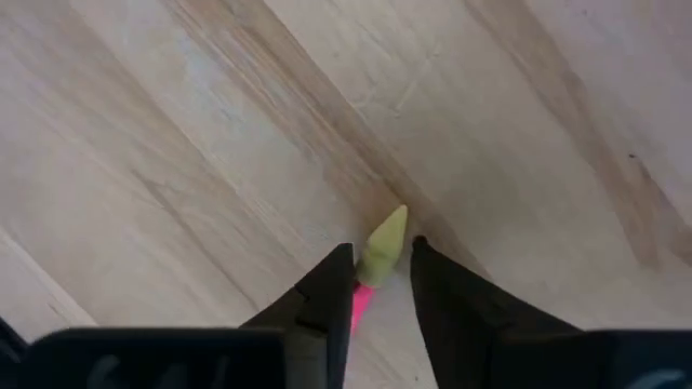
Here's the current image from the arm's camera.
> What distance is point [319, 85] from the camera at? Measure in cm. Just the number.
10.2
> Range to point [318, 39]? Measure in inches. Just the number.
3.9
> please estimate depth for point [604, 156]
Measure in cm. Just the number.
9.6
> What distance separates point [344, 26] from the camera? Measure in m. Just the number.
0.097
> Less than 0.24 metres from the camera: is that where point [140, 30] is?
yes
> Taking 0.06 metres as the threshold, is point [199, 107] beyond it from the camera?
yes
